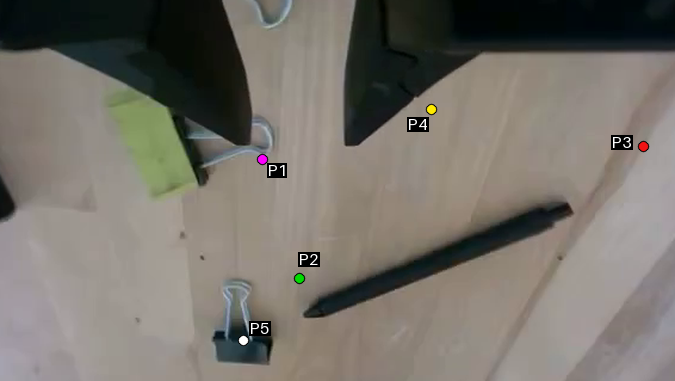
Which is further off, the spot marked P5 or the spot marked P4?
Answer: The spot marked P5.
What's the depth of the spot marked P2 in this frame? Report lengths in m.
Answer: 0.21 m.
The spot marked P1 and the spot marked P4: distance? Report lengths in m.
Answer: 0.08 m.
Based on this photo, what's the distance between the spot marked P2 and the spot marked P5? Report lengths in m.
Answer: 0.05 m.
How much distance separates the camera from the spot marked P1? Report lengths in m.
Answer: 0.18 m.
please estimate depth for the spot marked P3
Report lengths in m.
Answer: 0.16 m.
